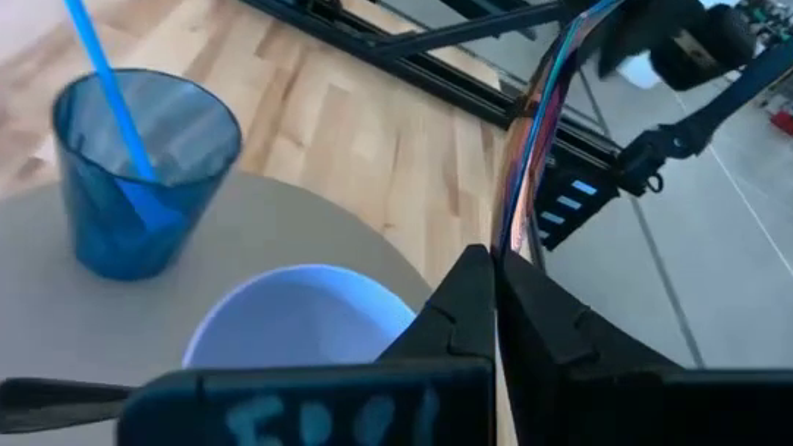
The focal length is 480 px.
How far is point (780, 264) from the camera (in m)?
3.337
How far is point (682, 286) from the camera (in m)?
2.402
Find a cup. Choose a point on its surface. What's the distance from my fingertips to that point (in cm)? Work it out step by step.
Where the fingertips would meet: at (499, 269), depth ≈ 11.0 cm
Cup: at (134, 216), depth ≈ 25.2 cm
Forward = object depth - fingertip depth = 25.2 - 11.0 = 14.2 cm
Right of the fingertips ≈ -18.3 cm
Down from the fingertips ≈ -0.3 cm
Straight-line distance = √(forward² + right² + down²) = √(14.2² + (-18.3)² + (-0.3)²) = 23.2 cm
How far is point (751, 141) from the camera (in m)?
4.825
